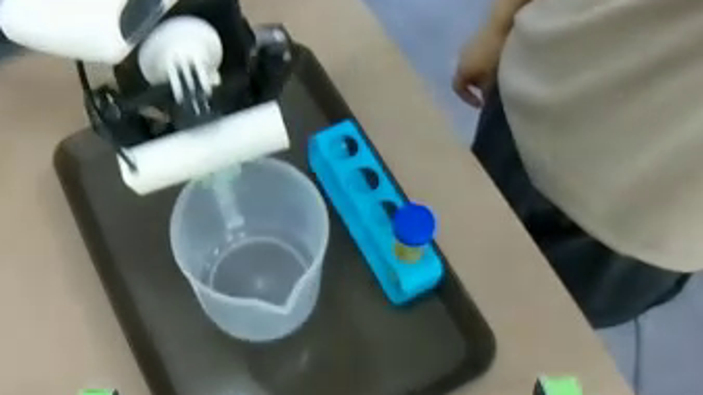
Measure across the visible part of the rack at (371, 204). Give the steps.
True size ≈ 17.2 cm
Edges: (326, 130), (422, 291)
Size in pixels = sqrt((422 - 326)^2 + (291 - 130)^2) = 187 px
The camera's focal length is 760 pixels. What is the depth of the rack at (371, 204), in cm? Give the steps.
Distance from the camera = focal length * true size / size in pixels = 760 * 17.2 / 187 = 69.9 cm
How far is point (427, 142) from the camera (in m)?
0.758
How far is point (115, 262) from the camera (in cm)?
69.3
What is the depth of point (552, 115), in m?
0.727
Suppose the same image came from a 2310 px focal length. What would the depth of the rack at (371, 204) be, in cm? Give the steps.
Distance from the camera = focal length * true size / size in pixels = 2310 * 17.2 / 187 = 212.5 cm
